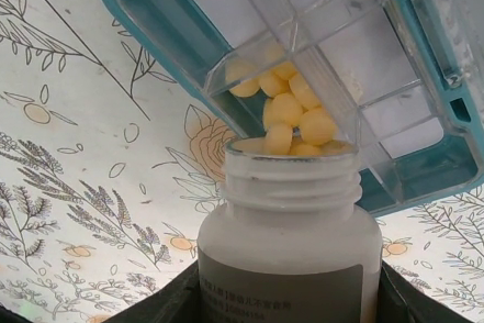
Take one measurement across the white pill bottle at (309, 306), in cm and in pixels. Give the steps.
Real size ≈ 4.5 cm
Edges: (202, 299), (374, 311)
Size in the image = √((374 - 202)² + (311 - 299)²) = 172 px
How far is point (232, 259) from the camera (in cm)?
10.2
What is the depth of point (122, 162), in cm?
17.2
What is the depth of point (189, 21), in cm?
11.4
